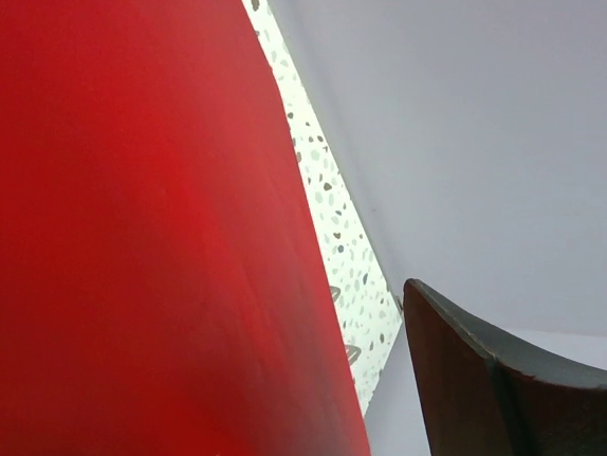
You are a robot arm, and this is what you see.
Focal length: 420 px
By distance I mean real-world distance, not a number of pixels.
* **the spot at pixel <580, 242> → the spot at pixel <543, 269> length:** 7 centimetres
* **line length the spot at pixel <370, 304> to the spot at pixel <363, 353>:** 8 centimetres
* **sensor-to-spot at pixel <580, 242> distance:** 54 centimetres
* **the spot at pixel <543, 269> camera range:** 59 centimetres
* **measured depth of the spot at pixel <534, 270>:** 60 centimetres
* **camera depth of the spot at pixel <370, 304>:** 69 centimetres
